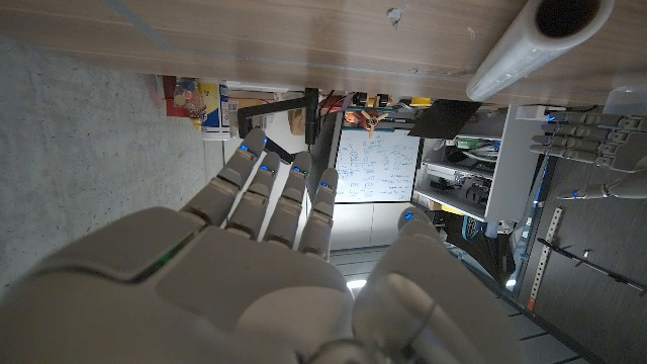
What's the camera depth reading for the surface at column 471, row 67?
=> Roughly 38 centimetres.
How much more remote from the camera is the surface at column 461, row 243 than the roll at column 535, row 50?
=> Roughly 249 centimetres.
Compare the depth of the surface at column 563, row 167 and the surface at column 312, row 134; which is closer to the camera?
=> The surface at column 312, row 134.
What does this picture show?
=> A pale robotic hand with blue-marked fingertips reaches across a cluttered workspace that appears upside down, with a wooden surface, a whiteboard covered in writing, shelves and a second robotic hand at the right.
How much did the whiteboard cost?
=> The photo can't tell you that.
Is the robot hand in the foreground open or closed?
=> It's open.
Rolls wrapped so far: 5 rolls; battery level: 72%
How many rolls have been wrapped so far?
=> 5 rolls
